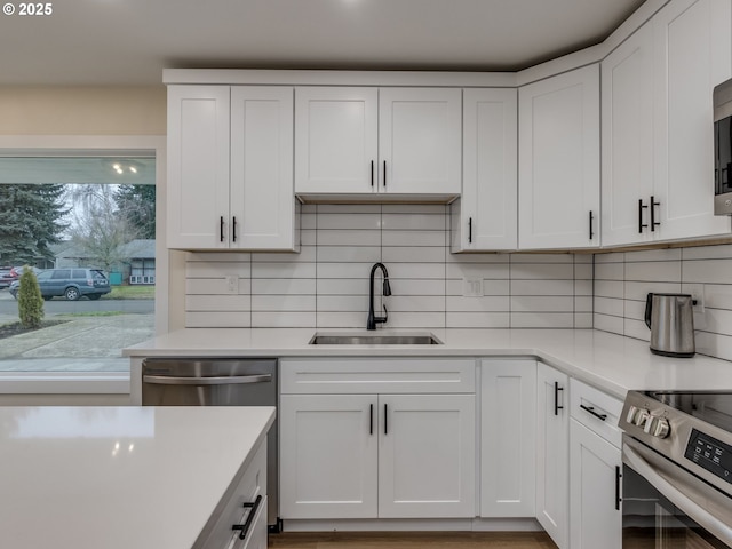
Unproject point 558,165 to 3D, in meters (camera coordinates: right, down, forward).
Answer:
(0.95, -0.54, 2.21)

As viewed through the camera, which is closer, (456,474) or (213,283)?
(456,474)

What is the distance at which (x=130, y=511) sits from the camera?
25.1 inches

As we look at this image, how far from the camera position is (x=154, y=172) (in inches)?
110

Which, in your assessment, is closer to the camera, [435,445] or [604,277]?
[435,445]

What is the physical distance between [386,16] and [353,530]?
7.70ft

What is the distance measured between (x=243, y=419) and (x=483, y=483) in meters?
1.44

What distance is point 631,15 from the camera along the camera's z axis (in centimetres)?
183

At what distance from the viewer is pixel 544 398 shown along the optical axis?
1958mm

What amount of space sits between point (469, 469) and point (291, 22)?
86.0 inches

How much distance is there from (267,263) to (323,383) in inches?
36.6

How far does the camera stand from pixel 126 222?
279 cm

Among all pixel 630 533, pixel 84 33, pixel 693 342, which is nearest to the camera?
pixel 630 533

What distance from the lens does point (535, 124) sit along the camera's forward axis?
7.50ft

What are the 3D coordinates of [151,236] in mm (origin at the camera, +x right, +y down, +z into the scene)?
(-1348, -241, 2803)

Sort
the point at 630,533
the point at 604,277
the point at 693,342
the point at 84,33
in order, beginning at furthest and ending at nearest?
1. the point at 604,277
2. the point at 84,33
3. the point at 693,342
4. the point at 630,533

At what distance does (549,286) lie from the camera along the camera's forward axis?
2.69 m

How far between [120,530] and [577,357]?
171cm

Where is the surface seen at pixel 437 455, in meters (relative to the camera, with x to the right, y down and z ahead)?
(0.33, 0.83, 2.05)

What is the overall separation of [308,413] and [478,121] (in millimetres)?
1703

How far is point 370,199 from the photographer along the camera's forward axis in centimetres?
254

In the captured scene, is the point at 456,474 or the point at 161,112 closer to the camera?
the point at 456,474

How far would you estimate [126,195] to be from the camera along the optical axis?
2.80 metres
